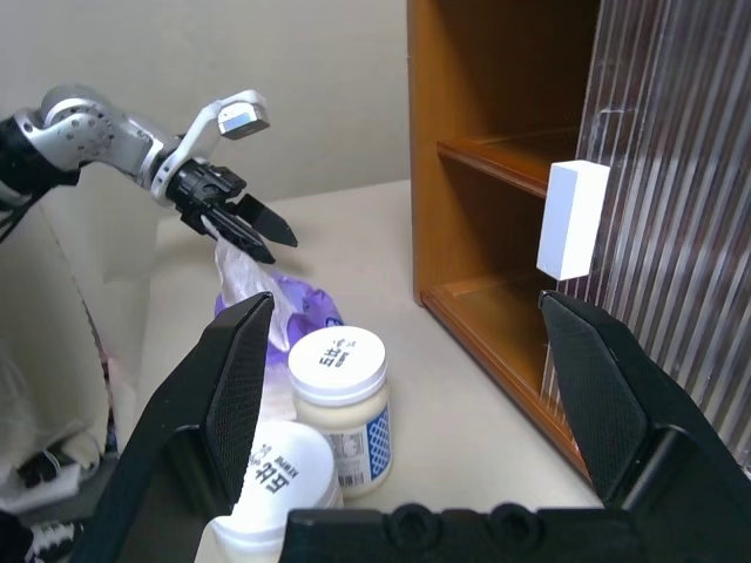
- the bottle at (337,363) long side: 0.105 meters
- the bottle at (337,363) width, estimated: 0.051 meters
